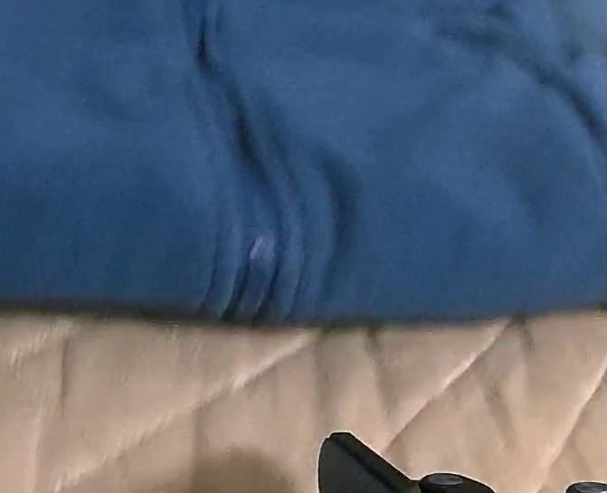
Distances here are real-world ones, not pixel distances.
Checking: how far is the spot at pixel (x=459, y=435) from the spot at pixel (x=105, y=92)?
15.3 centimeters

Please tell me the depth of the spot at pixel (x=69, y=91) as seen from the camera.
20.4 centimeters

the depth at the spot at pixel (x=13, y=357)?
17.7 centimeters

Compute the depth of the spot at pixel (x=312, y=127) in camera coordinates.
21.8 centimeters

